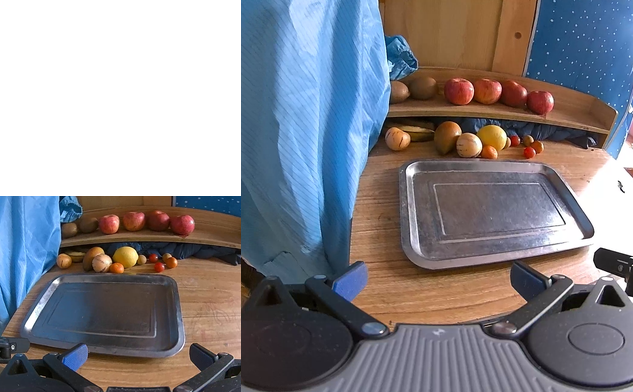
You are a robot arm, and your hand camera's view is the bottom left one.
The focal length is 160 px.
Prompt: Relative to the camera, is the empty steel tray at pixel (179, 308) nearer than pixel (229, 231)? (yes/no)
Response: yes

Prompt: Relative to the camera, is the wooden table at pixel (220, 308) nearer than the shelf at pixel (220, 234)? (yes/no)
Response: yes

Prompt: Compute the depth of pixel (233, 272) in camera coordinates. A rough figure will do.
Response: about 36 centimetres

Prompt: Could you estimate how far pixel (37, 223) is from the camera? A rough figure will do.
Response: about 38 centimetres

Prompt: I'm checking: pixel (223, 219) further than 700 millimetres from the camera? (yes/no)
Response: no

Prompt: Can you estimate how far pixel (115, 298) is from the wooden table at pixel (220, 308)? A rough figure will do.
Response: about 22 centimetres

